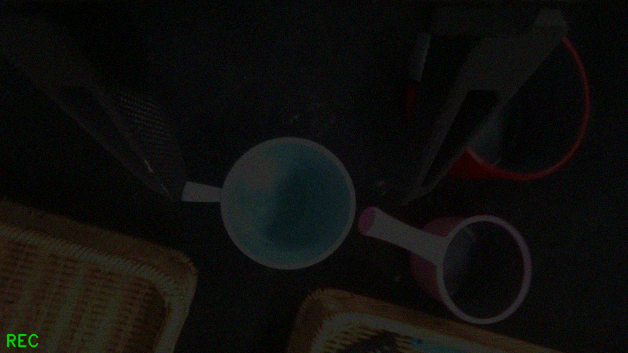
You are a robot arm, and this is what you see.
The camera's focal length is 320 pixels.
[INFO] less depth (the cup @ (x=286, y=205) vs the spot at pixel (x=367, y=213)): spot at pixel (x=367, y=213)
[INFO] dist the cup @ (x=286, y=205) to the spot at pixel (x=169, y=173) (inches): 6
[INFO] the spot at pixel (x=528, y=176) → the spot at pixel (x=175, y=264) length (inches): 11
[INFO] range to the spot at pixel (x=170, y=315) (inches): 8
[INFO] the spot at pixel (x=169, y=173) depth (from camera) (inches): 5
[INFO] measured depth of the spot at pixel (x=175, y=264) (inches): 9
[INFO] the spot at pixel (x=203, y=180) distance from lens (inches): 11
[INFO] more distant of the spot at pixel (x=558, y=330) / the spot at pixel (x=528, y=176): spot at pixel (x=558, y=330)
